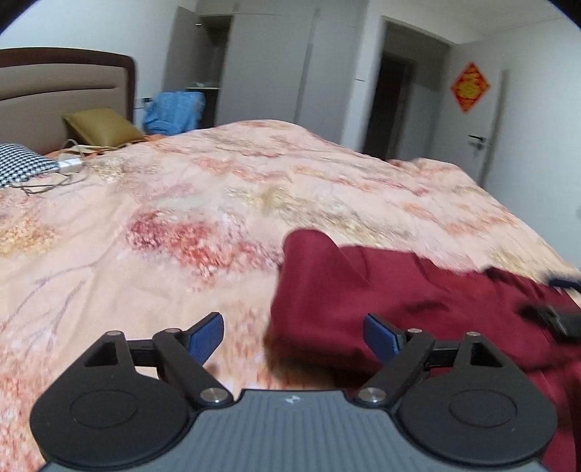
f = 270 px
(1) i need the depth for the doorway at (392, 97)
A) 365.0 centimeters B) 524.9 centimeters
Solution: A)
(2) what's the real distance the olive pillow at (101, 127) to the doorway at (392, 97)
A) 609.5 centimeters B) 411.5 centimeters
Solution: B)
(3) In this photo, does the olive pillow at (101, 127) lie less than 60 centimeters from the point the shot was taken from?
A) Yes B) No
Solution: B)
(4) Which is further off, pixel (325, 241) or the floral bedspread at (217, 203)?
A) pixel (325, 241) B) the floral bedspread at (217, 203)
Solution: B)
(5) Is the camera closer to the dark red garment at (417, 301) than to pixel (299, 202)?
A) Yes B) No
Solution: A)
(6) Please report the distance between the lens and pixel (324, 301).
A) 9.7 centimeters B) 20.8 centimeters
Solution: B)
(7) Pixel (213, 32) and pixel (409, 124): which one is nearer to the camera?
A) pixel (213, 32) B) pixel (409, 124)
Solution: A)
